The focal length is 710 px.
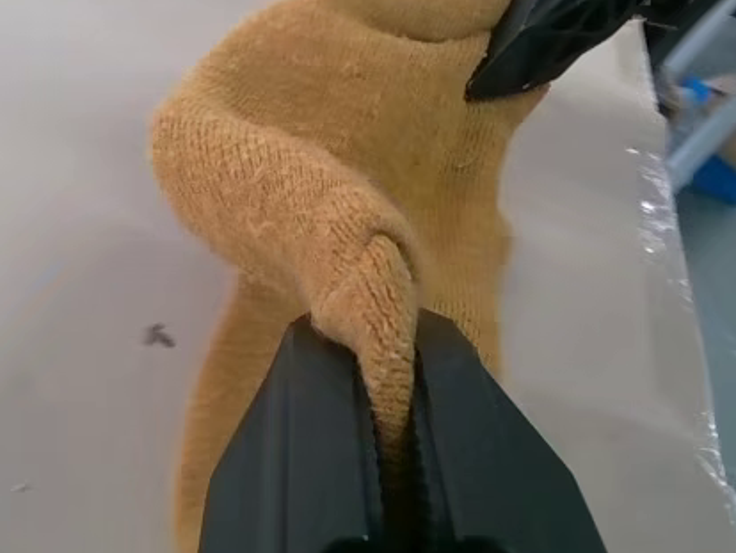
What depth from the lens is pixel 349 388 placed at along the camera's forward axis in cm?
6.8

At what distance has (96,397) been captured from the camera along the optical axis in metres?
0.168

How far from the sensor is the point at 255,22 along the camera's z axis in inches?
5.29

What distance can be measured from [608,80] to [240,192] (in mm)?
335

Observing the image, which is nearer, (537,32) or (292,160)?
(292,160)

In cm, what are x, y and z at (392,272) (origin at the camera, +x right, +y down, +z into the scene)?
(0.2, 0.0, 7.8)

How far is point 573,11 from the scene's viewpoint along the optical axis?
17.7 centimetres

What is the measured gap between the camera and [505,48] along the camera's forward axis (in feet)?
0.551

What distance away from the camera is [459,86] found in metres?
0.161

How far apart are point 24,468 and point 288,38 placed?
0.111 metres

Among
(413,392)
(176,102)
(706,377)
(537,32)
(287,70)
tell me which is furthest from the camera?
(706,377)

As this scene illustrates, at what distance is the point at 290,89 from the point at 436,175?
39 mm

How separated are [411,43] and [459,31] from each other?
15 millimetres

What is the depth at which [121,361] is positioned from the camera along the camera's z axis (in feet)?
0.578

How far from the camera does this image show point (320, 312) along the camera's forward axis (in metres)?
0.078

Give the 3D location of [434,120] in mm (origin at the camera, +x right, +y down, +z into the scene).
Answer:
(14, -34, 155)

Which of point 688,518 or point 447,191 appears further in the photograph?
point 688,518

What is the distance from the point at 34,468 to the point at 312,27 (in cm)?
11.5

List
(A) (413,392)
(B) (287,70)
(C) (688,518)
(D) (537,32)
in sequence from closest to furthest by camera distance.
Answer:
1. (A) (413,392)
2. (B) (287,70)
3. (D) (537,32)
4. (C) (688,518)

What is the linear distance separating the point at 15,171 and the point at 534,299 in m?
0.176

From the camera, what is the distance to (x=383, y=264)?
7.8 centimetres

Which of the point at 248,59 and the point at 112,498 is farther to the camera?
the point at 112,498

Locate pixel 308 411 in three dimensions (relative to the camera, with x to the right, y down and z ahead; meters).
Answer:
(-0.006, 0.013, 0.065)
